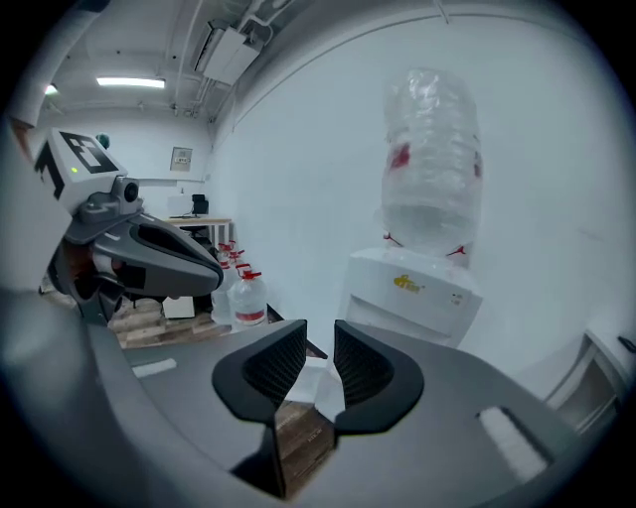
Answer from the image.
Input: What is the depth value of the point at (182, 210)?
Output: 2718 millimetres
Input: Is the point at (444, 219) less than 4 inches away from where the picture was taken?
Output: No
